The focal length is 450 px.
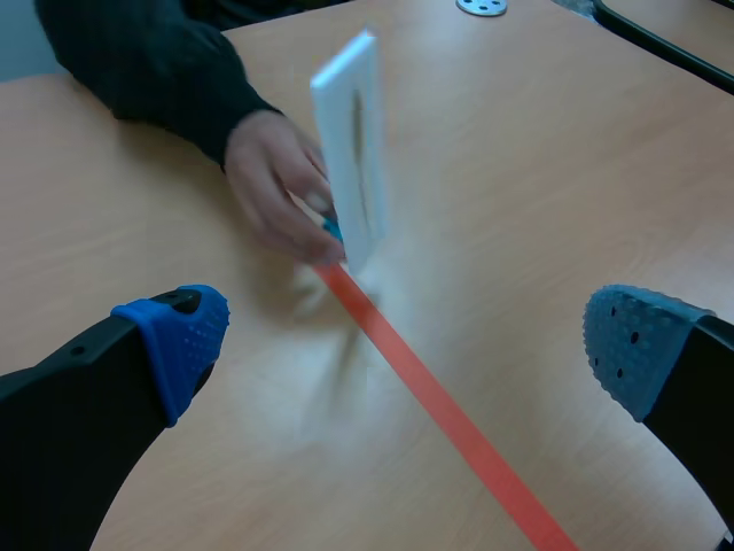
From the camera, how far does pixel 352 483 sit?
26.3cm

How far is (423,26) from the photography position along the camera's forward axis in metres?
0.562

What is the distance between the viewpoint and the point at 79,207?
368mm

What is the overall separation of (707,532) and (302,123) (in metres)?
0.441

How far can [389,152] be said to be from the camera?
1.401 ft

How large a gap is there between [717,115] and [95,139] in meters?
0.647

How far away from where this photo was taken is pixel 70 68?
1.438 ft

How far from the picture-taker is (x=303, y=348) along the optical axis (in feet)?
1.017

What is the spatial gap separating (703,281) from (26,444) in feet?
1.439

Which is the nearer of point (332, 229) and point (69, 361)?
point (69, 361)

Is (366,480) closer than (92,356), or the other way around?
(92,356)

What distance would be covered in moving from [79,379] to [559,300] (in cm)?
33.4

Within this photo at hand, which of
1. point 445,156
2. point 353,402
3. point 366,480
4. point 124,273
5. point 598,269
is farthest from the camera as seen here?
point 445,156

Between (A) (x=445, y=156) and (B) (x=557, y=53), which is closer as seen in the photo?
(A) (x=445, y=156)

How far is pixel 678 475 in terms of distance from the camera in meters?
0.277

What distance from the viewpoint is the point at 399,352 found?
312 millimetres

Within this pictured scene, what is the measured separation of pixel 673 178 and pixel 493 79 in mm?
214

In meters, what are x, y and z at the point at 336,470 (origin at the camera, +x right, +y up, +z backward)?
(-0.020, -0.110, -0.267)

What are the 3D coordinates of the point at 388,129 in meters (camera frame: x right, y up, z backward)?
(0.017, 0.154, -0.447)

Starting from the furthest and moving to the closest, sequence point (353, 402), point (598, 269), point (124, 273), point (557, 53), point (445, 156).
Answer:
point (557, 53), point (445, 156), point (598, 269), point (124, 273), point (353, 402)

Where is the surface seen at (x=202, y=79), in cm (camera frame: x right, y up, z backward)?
(-13.2, 16.1, -35.2)

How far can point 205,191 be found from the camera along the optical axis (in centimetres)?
38.6

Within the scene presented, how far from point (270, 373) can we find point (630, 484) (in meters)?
0.235
